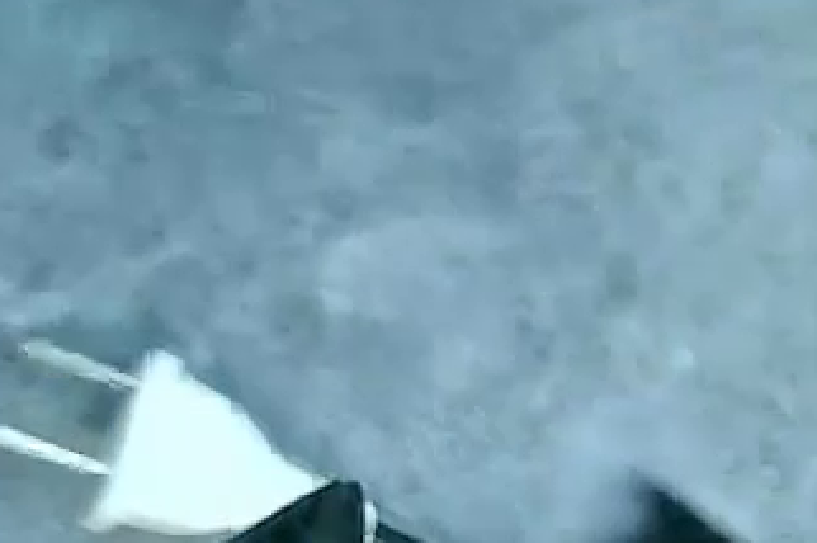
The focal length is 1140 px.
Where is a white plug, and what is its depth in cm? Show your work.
Pixel: (194, 470)
Edges: (86, 514), (199, 383)
Apparent size = √((199 − 86)² + (514 − 383)²) = 173 px
True size ≈ 2.3 cm
Depth = focal length × true size / apparent size = 1140 × 2.3 / 173 = 15.2 cm
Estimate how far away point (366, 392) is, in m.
0.165
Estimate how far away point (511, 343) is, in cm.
16.9
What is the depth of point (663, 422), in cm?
17.8
